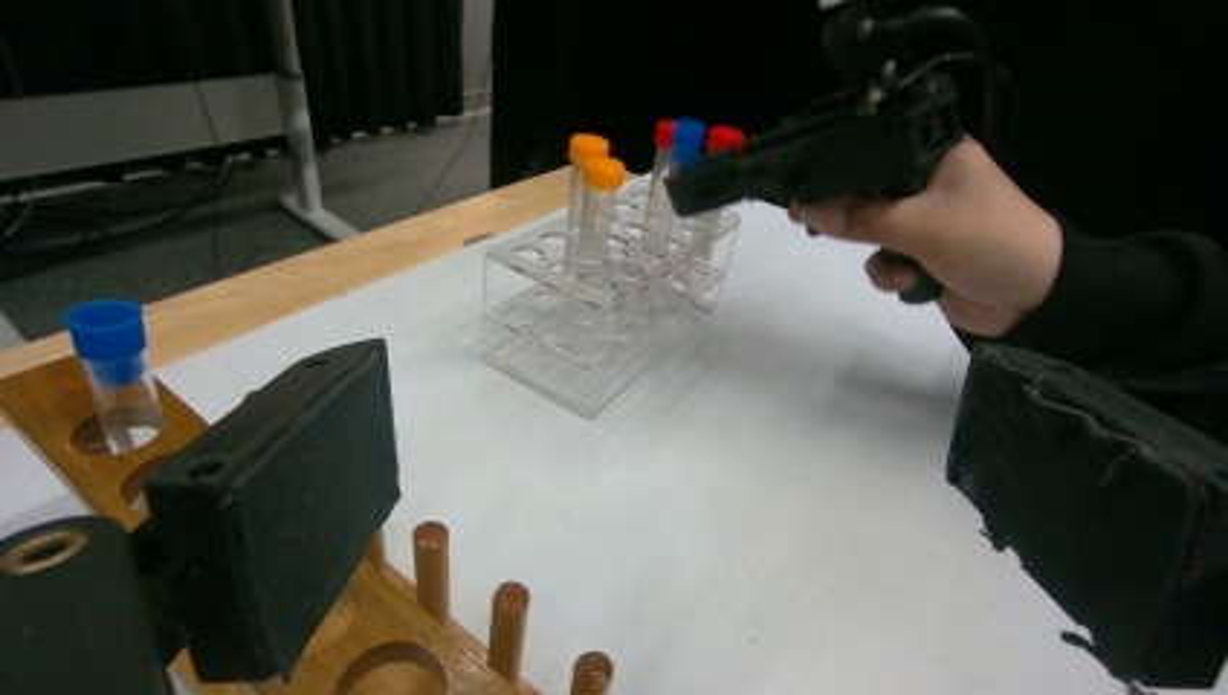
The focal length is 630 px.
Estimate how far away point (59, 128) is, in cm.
131.1
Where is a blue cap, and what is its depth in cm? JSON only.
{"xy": [105, 319], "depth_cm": 16.5}
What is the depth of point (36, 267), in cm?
145.8
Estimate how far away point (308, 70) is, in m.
2.076
